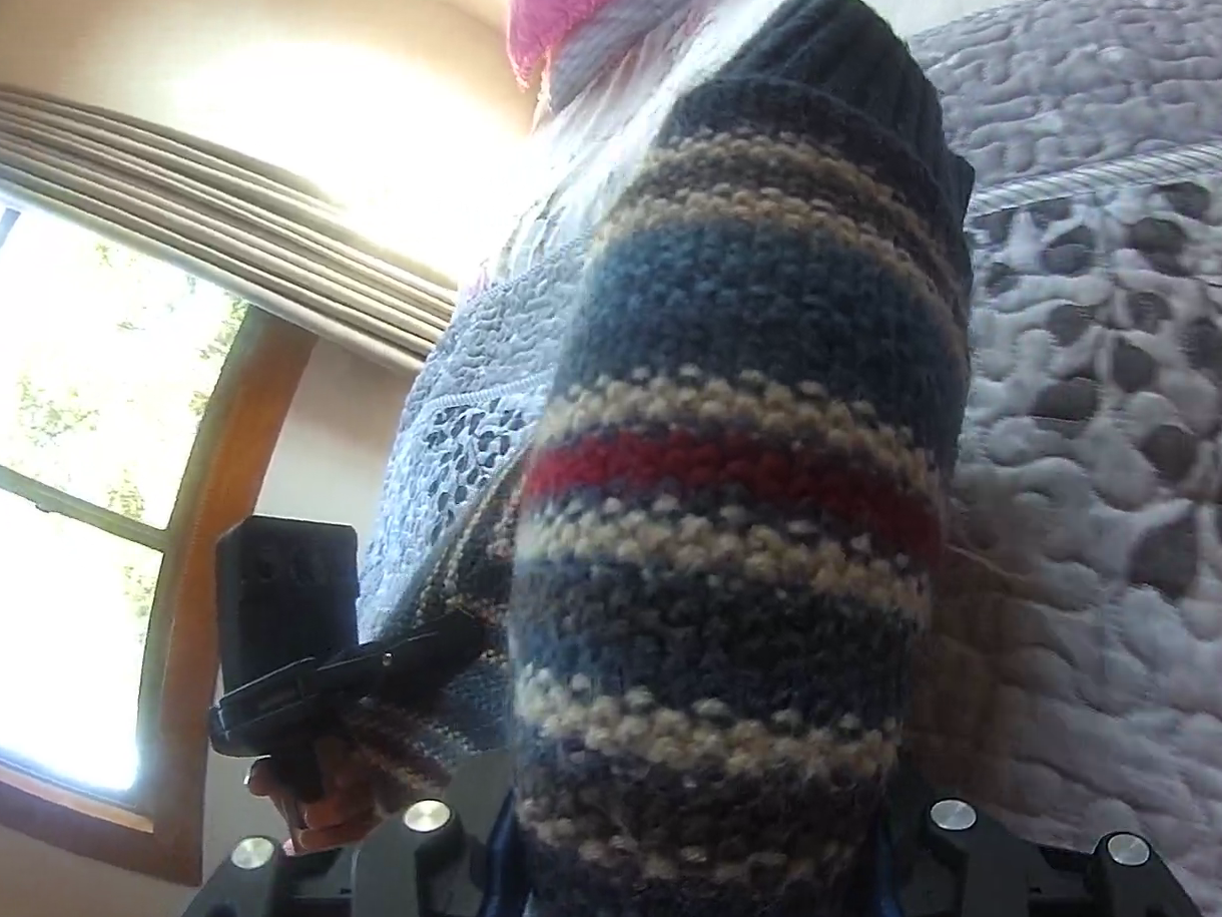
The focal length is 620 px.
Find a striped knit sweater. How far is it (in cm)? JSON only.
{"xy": [735, 469], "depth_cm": 7.9}
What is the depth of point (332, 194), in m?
1.123
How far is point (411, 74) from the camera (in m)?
1.299
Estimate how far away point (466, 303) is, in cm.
76.9
